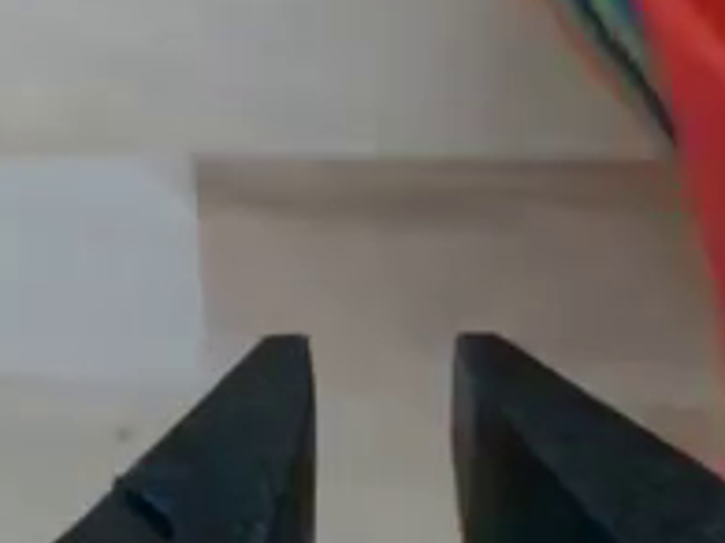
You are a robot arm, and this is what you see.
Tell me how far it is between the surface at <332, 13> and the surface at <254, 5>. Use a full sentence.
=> The straight-line distance between the surface at <332, 13> and the surface at <254, 5> is 0.5 in.
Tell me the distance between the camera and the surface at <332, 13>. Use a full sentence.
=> Seen from the camera, the surface at <332, 13> lies at a depth of 7.4 in.
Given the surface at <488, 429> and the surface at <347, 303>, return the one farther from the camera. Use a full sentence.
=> Of the surface at <488, 429> and the surface at <347, 303>, the camera is farther from the surface at <347, 303>.
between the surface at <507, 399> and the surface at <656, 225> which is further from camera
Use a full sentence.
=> Of the surface at <507, 399> and the surface at <656, 225>, the one sitting further away is the surface at <656, 225>.
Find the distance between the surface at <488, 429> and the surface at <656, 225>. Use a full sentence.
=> The segment joining the surface at <488, 429> and the surface at <656, 225> has a length of 4.4 in.
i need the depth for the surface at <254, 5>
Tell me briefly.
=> The surface at <254, 5> sits 7.5 in from the camera.
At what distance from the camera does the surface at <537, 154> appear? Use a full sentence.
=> The distance from the camera to the surface at <537, 154> is 7.6 in.
